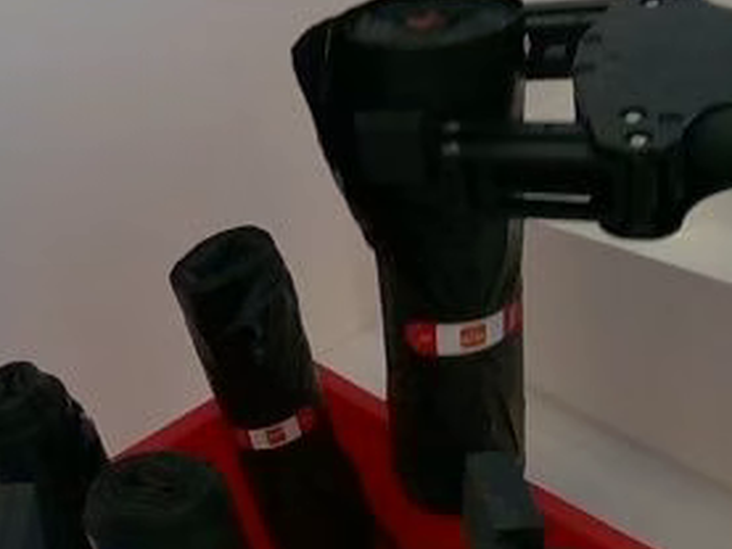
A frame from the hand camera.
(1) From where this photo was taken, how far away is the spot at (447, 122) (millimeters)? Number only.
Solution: 262
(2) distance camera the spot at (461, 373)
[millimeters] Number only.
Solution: 310
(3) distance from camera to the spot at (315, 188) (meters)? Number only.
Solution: 0.608
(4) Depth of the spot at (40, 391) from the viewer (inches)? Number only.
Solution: 13.9
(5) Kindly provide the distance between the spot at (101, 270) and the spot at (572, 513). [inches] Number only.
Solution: 10.7
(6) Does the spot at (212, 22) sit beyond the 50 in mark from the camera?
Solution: no
